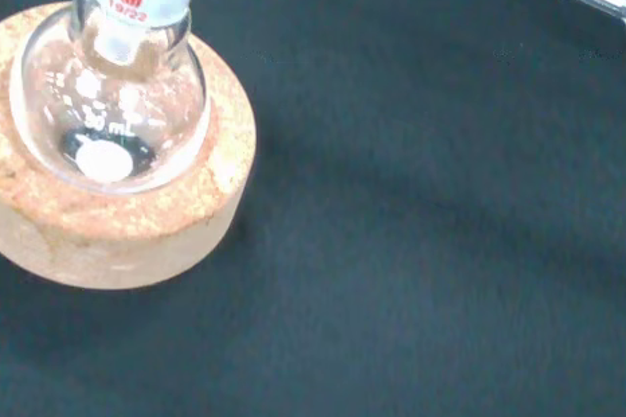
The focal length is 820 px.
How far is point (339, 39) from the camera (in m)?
0.308
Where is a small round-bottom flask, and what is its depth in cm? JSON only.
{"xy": [109, 100], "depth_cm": 20.2}
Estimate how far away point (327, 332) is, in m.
0.246
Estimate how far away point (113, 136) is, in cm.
20.6
